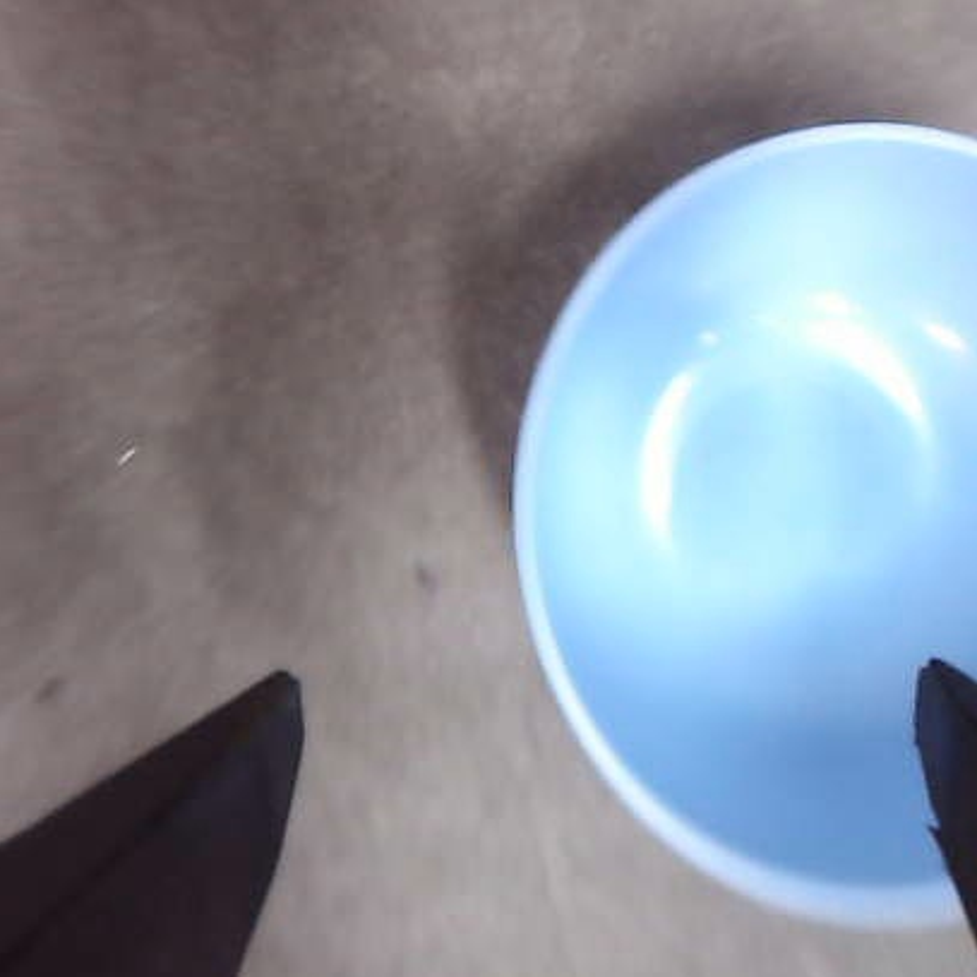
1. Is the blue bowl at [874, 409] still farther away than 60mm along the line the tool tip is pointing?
Yes.
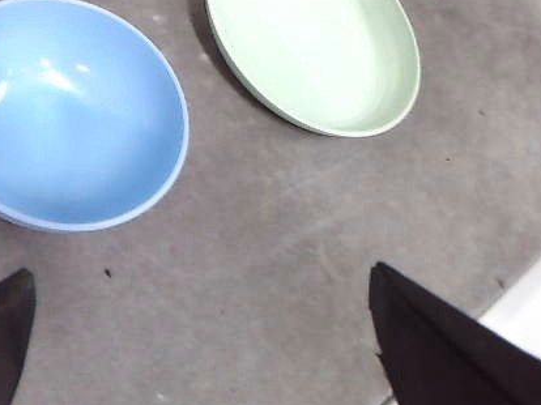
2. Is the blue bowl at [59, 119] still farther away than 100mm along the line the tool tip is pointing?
Yes.
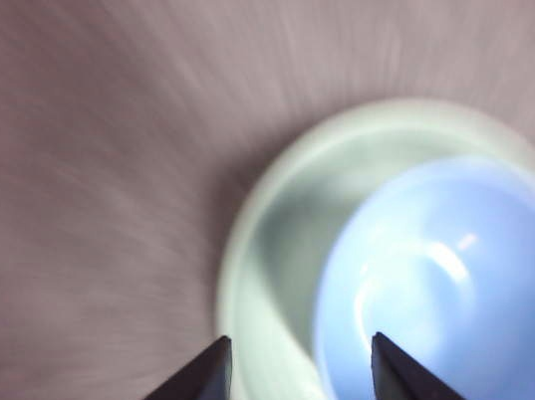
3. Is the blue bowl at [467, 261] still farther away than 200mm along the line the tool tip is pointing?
No.
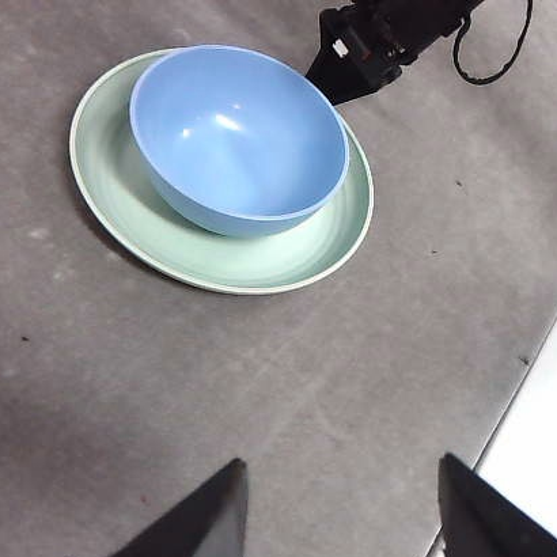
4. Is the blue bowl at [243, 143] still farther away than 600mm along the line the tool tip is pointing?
No.
